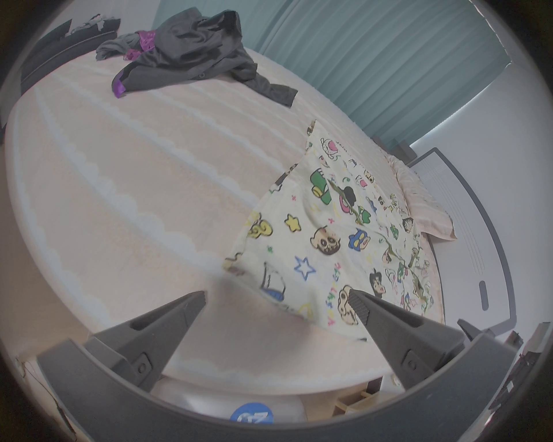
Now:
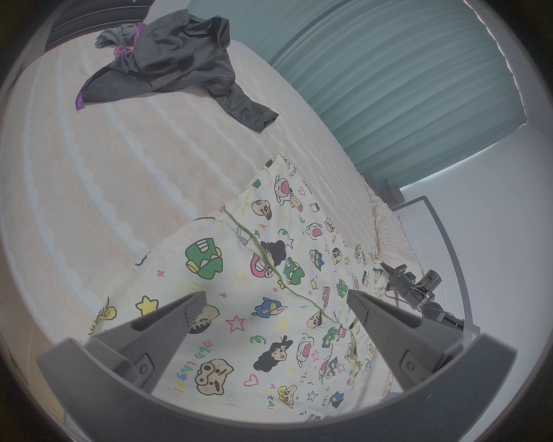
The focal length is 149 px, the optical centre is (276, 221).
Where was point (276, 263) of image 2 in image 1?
[351, 204]
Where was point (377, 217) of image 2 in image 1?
[398, 174]
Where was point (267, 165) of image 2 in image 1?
[309, 131]
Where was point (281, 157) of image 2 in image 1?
[319, 123]
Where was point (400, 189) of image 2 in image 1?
[410, 146]
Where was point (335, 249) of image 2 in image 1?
[380, 198]
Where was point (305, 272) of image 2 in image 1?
[370, 213]
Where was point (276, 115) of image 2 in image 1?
[296, 91]
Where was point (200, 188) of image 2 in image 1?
[276, 148]
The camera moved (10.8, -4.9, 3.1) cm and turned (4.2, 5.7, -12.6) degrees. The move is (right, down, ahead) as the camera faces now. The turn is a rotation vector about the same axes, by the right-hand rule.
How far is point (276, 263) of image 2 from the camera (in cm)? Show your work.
Same point in image 1: (351, 204)
Lens distortion: too large to triangulate
Depth: about 22.4 cm
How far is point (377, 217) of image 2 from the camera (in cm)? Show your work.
Same point in image 1: (398, 174)
Lens distortion: too large to triangulate
Depth: about 82.1 cm
